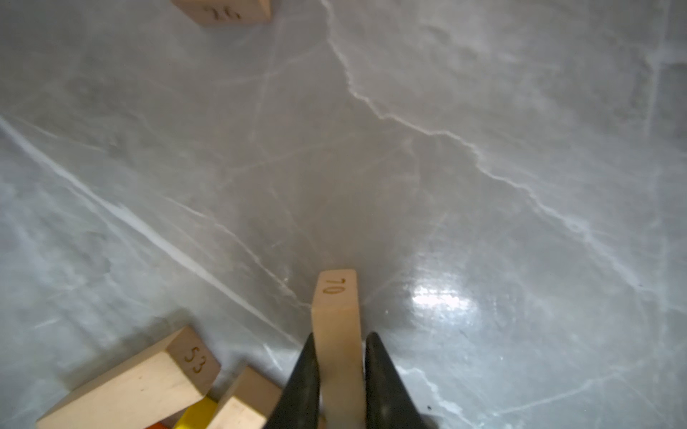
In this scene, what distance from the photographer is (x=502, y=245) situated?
92 mm

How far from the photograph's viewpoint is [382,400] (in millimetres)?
64

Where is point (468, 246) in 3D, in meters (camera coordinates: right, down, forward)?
(0.048, 0.012, 0.092)

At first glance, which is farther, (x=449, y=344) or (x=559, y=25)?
(x=449, y=344)

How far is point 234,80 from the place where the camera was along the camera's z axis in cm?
8.2

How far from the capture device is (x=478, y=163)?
8.5 centimetres

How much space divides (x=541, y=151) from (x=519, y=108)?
1.6cm

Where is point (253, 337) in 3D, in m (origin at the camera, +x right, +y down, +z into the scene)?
(-0.038, 0.051, 0.104)

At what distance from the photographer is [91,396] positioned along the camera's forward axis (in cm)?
9.8

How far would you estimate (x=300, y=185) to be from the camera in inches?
3.52

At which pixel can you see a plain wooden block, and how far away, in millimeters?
(336, 297), 79 millimeters

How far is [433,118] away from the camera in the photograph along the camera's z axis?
83 mm

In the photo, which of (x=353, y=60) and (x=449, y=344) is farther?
(x=449, y=344)

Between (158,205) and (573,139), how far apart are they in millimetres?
153

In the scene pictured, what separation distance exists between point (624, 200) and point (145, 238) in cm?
18.1

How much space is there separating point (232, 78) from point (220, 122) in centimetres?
1.5

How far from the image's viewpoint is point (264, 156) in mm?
88
